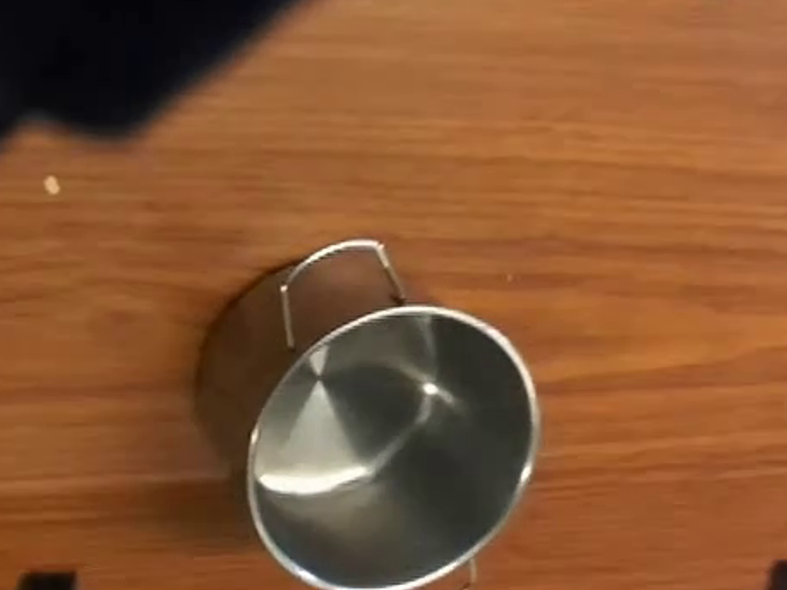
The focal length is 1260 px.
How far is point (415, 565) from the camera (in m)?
0.41
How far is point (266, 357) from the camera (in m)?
0.38
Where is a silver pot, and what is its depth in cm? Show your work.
Position in the image: (364, 397)
Edge pixels: (219, 321), (498, 529)
Size in pixels = sqrt((498 - 219)^2 + (529 - 321)^2) = 348 px
Actual size: about 11.4 cm
Distance from the camera = focal length * actual size / size in pixels = 1260 * 11.4 / 348 = 41.3 cm
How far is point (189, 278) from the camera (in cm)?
40.2
